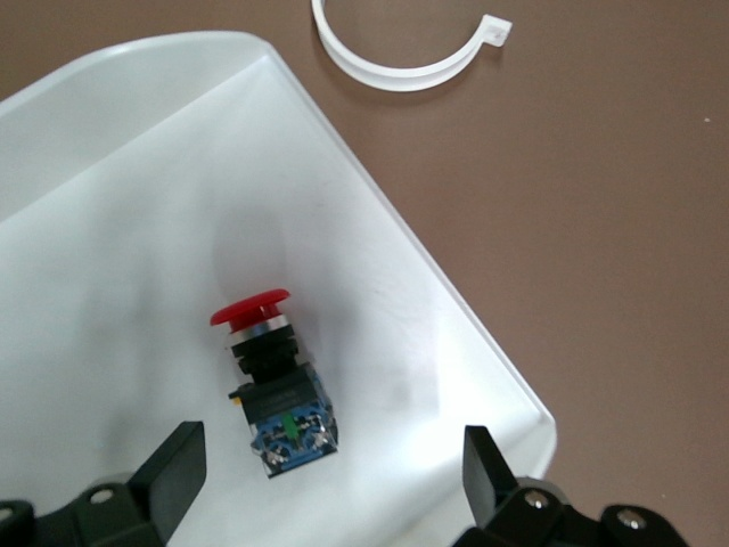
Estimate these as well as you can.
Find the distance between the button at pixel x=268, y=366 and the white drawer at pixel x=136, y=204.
11.6 centimeters
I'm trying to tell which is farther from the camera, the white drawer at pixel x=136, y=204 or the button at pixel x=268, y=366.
the white drawer
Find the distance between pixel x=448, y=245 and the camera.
37.5 centimeters
